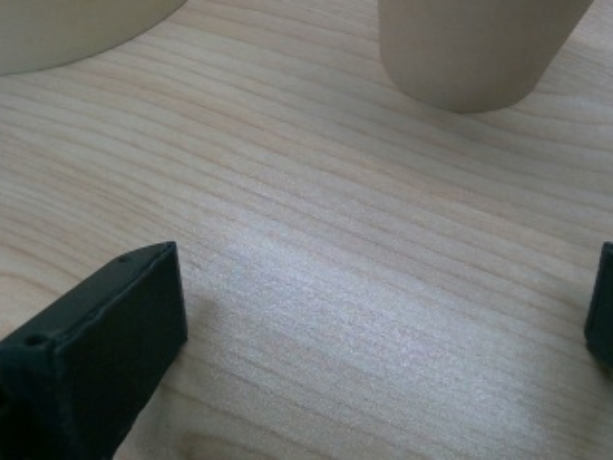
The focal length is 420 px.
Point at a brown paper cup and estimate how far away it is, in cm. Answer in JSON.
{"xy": [468, 50], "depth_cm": 10.4}
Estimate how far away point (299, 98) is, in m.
0.130
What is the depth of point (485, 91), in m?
0.117
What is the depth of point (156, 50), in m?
0.140
